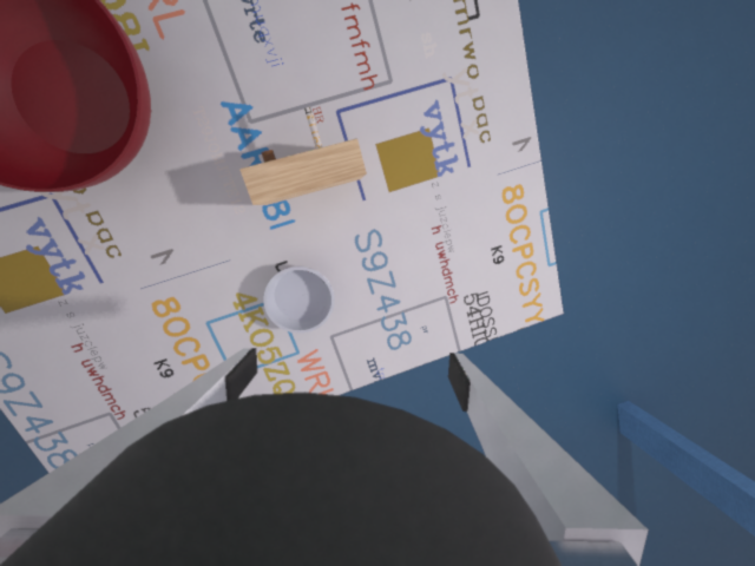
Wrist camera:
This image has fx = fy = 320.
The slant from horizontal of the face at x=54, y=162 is 39°.
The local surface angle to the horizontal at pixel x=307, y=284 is 0°.
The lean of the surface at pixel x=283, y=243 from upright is 90°.
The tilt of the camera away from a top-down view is 16°.
